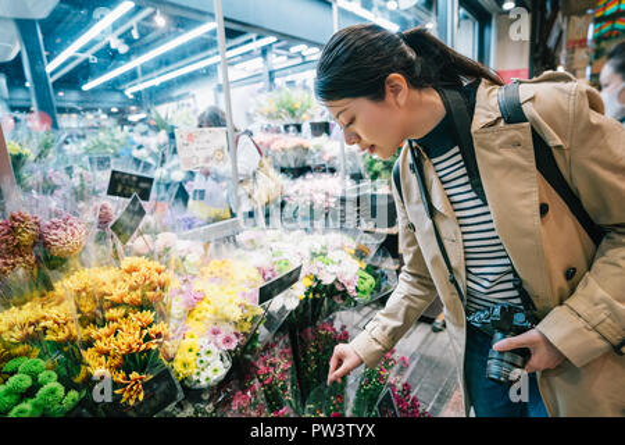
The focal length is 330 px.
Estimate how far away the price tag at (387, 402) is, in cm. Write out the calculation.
Edges: (386, 388), (396, 417)
Real span ≈ 11.8 cm
Span in pixels = sqrt((396 - 386)^2 + (417 - 388)^2) = 31 px
Depth = focal length * real span / span in pixels = 330 * 11.8 / 31 = 125.6 cm
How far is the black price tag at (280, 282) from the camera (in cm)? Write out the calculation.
Edges: (257, 297), (301, 271)
Real span ≈ 16.2 cm
Span in pixels = sqrt((301 - 257)^2 + (297 - 271)^2) = 51 px
Depth = focal length * real span / span in pixels = 330 * 16.2 / 51 = 104.8 cm
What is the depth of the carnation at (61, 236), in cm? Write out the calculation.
Edges: (40, 235), (87, 235)
Real span ≈ 12.5 cm
Span in pixels = 87 - 40 = 47 px
Depth = focal length * real span / span in pixels = 330 * 12.5 / 47 = 87.8 cm
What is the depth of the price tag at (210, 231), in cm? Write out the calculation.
Edges: (178, 238), (242, 223)
Real span ≈ 35.5 cm
Span in pixels = sqrt((242 - 178)^2 + (238 - 223)^2) = 66 px
Depth = focal length * real span / span in pixels = 330 * 35.5 / 66 = 177.5 cm
